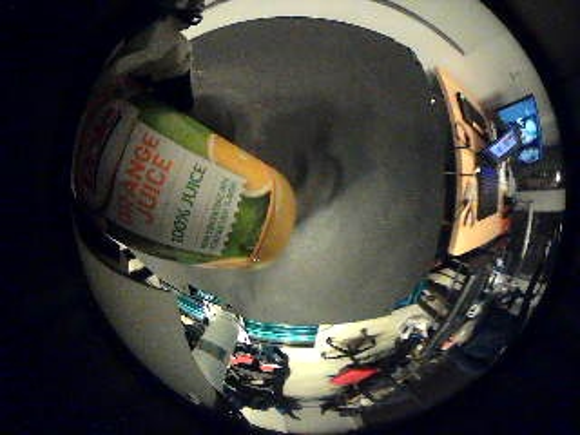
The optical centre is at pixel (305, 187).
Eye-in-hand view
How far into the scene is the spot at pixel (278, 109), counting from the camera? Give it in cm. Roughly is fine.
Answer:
~25cm
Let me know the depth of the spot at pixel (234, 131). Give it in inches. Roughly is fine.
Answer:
~9in
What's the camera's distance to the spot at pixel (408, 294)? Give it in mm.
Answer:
~230mm
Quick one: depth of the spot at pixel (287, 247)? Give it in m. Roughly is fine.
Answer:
~0.22m
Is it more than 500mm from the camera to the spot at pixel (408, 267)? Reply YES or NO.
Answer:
NO
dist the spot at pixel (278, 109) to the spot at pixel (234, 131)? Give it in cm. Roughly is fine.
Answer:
~10cm
